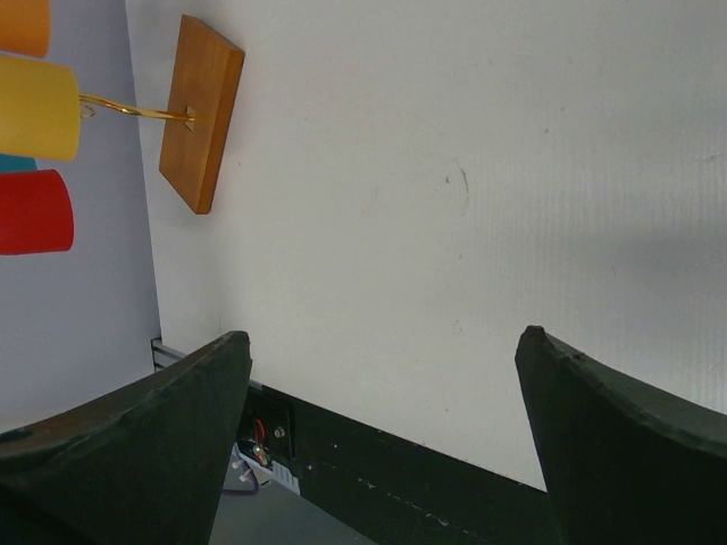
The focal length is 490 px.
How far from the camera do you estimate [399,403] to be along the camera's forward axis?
0.453 meters

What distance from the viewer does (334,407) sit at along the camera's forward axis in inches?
20.69

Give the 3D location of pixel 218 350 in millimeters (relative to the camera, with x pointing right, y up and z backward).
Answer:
(-36, -19, -124)

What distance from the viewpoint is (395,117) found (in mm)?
412

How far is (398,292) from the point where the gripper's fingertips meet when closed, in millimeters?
288

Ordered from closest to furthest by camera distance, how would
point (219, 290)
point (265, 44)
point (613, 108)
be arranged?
point (613, 108) < point (265, 44) < point (219, 290)

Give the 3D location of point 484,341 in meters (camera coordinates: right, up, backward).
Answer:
(0.094, -0.054, -0.377)

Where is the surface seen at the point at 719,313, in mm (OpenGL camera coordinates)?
(199, -23, -262)

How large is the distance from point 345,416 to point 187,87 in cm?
44.4

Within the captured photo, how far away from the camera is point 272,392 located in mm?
613

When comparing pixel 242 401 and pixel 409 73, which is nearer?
pixel 242 401

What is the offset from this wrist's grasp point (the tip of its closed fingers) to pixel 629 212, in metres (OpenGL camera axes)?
(0.156, 0.055, -0.140)

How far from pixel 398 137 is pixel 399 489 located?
32.8 cm

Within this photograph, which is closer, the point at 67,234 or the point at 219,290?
the point at 67,234

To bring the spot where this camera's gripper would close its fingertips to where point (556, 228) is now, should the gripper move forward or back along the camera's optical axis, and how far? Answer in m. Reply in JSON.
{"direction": "forward", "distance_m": 0.175}

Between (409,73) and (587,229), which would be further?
(409,73)

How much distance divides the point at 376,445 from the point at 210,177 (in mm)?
386

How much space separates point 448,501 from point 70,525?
1.353 feet

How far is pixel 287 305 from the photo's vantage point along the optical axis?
1.840 feet

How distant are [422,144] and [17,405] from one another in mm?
731

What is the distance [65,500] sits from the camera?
2.56 inches

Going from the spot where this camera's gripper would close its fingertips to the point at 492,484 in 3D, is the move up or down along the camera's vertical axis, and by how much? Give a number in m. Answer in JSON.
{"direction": "down", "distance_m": 0.152}

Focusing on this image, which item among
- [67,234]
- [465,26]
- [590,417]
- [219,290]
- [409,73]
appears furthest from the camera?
[219,290]

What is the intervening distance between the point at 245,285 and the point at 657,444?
23.04 inches

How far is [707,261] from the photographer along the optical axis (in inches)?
10.35

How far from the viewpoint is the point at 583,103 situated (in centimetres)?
30.1

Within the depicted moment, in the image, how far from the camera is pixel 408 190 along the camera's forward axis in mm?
413
